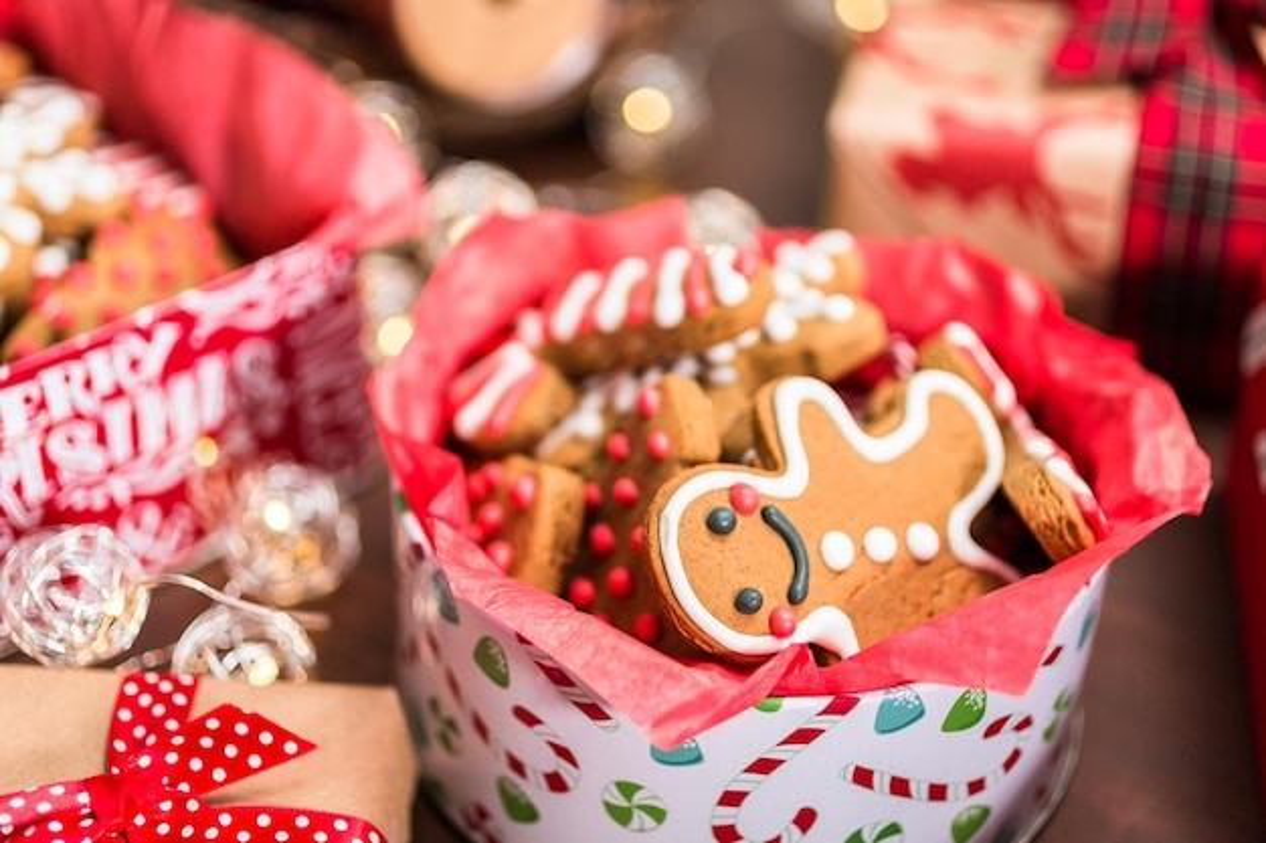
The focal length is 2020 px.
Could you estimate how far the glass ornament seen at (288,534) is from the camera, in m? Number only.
0.508
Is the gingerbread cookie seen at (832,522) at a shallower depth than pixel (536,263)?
Yep
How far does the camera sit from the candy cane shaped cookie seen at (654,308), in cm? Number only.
46.4
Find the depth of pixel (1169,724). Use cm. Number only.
49.5
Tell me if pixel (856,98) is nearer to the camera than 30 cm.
Nope
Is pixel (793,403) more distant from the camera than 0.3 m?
Yep
